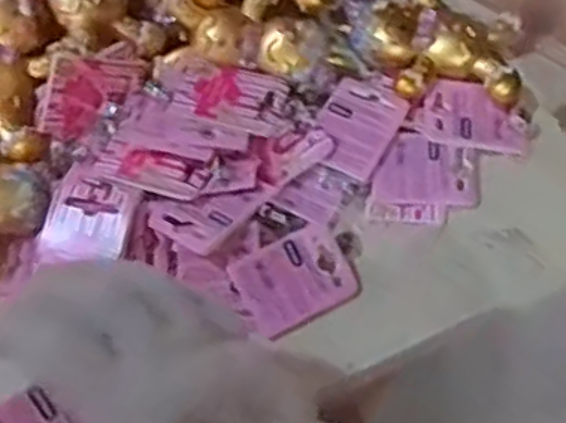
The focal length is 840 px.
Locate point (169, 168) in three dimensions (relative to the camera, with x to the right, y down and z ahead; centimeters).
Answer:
(-6.4, -2.4, 48.1)

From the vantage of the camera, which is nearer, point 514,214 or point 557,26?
point 514,214

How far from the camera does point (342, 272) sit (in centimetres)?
48.2

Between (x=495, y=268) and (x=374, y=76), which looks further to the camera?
(x=374, y=76)

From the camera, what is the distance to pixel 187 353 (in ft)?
1.04

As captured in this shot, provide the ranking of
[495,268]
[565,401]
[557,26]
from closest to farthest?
[495,268]
[557,26]
[565,401]

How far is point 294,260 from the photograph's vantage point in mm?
473

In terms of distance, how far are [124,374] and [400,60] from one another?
29.1 centimetres

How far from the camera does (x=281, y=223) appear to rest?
19.29 inches

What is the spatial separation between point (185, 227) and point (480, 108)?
0.19 m

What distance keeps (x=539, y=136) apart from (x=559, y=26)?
0.263 feet

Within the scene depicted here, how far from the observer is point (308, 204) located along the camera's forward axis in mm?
494

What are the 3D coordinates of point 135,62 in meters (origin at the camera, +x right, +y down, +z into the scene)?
(-0.088, -0.089, 0.514)

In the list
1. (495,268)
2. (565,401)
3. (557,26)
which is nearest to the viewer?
(495,268)

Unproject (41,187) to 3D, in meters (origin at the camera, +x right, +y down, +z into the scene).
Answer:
(-0.140, -0.014, 0.500)

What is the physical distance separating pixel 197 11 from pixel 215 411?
0.960ft

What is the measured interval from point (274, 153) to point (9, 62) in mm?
168

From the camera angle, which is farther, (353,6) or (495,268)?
(353,6)

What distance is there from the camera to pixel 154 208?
483 millimetres

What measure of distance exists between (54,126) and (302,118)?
144 mm

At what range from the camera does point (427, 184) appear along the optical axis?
49.3 cm

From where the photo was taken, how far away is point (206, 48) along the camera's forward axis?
20.24 inches

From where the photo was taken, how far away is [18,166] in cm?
50.5
